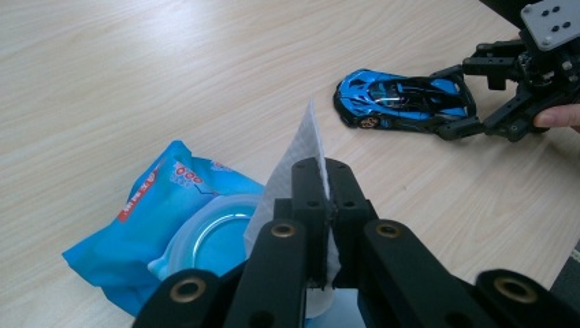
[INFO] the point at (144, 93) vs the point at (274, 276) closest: The point at (274, 276)
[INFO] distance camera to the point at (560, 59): 25.8 centimetres
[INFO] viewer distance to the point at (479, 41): 44.5 centimetres
